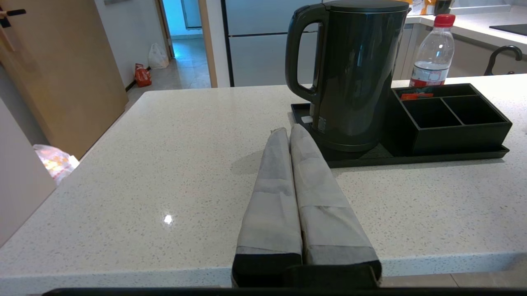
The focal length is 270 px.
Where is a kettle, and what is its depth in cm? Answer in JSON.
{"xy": [354, 74], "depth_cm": 43.3}
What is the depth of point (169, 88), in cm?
353.9
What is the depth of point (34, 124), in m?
1.774
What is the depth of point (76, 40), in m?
2.173
